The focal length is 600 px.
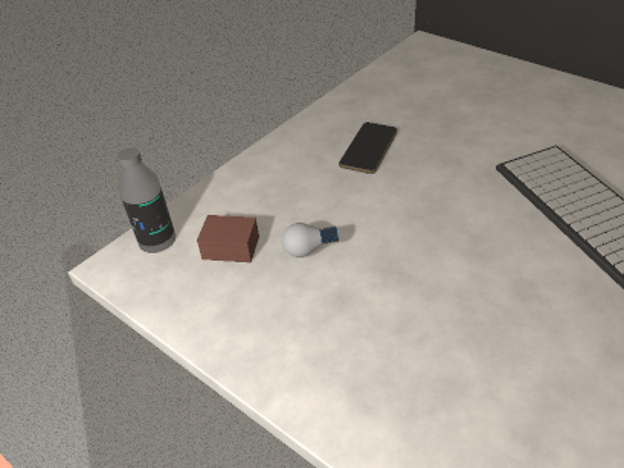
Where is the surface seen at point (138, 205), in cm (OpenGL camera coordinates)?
(-24.9, 4.3, -87.7)

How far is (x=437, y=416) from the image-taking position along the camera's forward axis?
711mm

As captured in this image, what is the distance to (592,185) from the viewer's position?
964 millimetres

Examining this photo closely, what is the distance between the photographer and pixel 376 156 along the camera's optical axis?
1.072 meters

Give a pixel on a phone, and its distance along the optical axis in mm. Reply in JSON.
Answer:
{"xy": [368, 148], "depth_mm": 1090}

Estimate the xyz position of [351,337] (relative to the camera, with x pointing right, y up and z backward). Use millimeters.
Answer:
(53, -137, -802)

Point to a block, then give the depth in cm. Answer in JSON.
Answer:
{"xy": [228, 238], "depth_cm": 89.6}

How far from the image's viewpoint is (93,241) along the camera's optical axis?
228.0 cm

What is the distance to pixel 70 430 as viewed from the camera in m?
1.730

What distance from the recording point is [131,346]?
192.0 centimetres

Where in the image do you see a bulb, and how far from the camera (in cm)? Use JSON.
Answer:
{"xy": [307, 238], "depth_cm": 88.2}

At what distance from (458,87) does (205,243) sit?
663mm

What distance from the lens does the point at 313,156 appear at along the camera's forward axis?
1.098 metres

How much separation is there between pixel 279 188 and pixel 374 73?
42.7 centimetres

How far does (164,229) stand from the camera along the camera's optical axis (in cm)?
92.5
